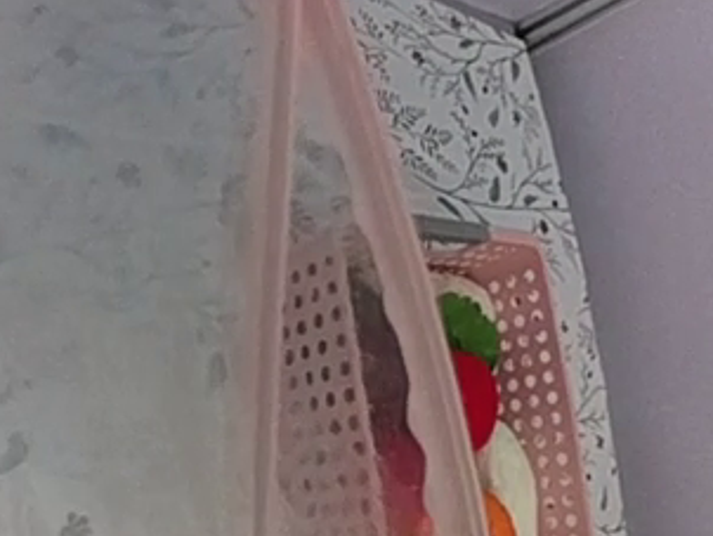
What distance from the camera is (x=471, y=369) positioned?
0.503m

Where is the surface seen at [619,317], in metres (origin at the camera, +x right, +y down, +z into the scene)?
(0.273, 0.052, 0.806)

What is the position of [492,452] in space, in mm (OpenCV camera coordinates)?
(93, 123, 529)

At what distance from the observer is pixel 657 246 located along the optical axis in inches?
30.79

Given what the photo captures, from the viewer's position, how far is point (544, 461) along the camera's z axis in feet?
1.822

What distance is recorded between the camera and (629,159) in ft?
2.652

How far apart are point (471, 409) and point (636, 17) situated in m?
0.522

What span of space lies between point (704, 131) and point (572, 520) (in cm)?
42.4

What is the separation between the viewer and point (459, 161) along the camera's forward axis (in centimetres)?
68.3

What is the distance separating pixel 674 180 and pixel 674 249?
0.224 ft

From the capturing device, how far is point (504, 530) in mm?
493

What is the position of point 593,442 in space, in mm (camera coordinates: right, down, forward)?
(224, 163, 724)

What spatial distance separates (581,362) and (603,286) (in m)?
0.114

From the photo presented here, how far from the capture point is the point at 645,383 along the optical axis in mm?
782

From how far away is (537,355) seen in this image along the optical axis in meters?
0.568

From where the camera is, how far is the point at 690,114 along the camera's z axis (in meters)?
0.760
